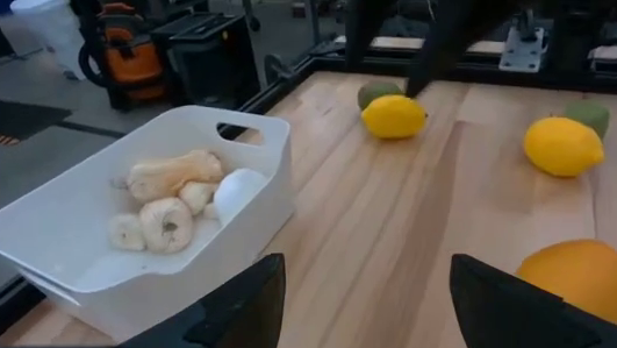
Is my hand over to the right of the white tray seen at (x=122, y=290)?
yes

The white tray seen at (x=122, y=290) is where the yellow fruit seen at (x=580, y=269) has to end up. Which way does it move, left or right?
left

